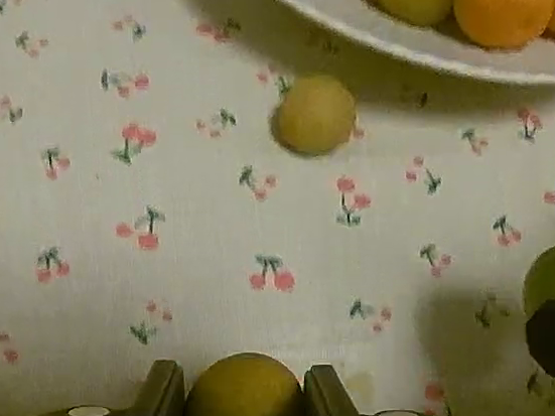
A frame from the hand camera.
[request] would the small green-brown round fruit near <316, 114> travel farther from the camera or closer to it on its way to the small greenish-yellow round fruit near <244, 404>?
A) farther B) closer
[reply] B)
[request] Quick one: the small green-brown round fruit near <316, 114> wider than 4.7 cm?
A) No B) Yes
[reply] A)
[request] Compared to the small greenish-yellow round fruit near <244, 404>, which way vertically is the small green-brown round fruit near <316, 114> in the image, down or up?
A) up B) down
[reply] A)
